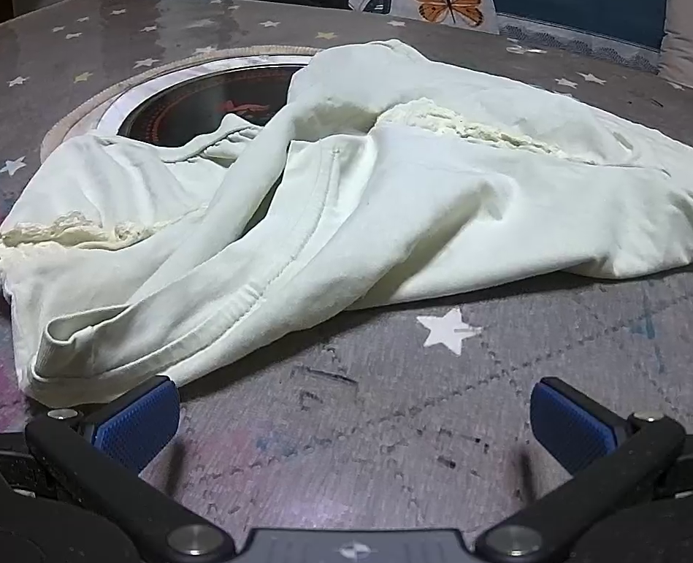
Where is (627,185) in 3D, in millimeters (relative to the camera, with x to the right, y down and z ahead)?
(146, -49, 253)

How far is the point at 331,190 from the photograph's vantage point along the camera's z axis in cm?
25.4

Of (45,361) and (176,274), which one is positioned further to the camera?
(176,274)

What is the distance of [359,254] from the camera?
7.75 inches

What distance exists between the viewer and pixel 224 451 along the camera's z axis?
162mm

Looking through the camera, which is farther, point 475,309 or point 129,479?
point 475,309

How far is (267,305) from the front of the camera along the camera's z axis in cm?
18.4

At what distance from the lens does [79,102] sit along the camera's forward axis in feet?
1.223

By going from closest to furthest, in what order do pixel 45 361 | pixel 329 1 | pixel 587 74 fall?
pixel 45 361
pixel 587 74
pixel 329 1

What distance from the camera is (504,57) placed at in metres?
0.507

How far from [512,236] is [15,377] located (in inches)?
8.48

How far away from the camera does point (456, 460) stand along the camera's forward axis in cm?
16.4

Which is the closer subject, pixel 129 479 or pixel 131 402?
pixel 129 479

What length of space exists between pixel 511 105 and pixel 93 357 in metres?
0.298

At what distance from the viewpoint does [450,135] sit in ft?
1.018

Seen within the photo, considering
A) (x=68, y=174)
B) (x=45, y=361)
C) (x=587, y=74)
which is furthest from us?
(x=587, y=74)

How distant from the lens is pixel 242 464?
0.525 feet

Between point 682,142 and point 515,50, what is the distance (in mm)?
231

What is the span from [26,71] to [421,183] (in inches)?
17.15

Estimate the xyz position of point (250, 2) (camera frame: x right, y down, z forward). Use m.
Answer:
(-0.130, -0.370, 0.649)

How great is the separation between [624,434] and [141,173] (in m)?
0.255

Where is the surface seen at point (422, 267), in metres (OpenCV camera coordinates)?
(0.031, -0.006, 0.219)

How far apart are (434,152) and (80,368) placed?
0.676 feet
